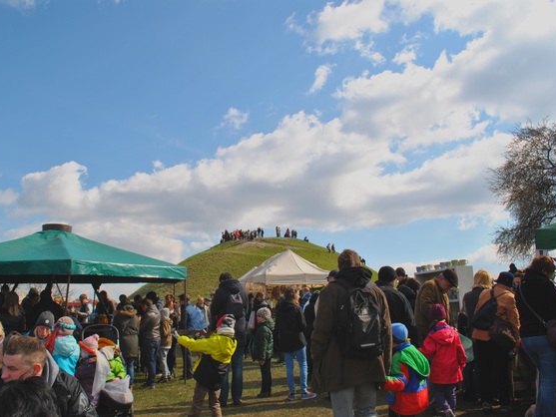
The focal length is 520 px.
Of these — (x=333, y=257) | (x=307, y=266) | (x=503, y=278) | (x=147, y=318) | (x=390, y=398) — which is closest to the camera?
(x=390, y=398)

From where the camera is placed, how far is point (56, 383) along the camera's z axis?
3658mm

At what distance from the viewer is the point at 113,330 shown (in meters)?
8.97

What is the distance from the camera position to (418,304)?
7.18m

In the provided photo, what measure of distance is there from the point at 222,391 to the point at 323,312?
4696 mm

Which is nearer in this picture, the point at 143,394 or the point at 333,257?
the point at 143,394

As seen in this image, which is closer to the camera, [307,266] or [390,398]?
[390,398]

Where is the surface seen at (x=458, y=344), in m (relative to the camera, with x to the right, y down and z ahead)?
(2.25, 1.70, 6.53)

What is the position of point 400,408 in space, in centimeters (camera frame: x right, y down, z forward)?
(124, 203, 529)

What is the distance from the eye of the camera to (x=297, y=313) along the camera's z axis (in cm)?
879

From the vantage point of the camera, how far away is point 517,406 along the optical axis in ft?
24.6

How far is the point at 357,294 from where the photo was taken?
15.0 ft

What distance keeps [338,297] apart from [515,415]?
13.3 ft

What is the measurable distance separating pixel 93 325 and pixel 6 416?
4609 mm

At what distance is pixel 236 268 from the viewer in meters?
62.5

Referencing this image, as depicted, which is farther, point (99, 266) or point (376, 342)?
point (99, 266)

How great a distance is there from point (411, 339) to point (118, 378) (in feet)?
11.5

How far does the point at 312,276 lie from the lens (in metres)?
20.0

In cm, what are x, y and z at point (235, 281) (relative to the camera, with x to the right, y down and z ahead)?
(-71, 121, 856)

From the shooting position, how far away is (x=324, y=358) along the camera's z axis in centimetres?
458

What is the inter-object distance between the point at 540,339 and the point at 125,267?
7.12 meters

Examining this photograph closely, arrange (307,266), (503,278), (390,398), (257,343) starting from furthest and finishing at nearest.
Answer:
(307,266), (257,343), (503,278), (390,398)

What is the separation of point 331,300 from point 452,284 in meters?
3.09
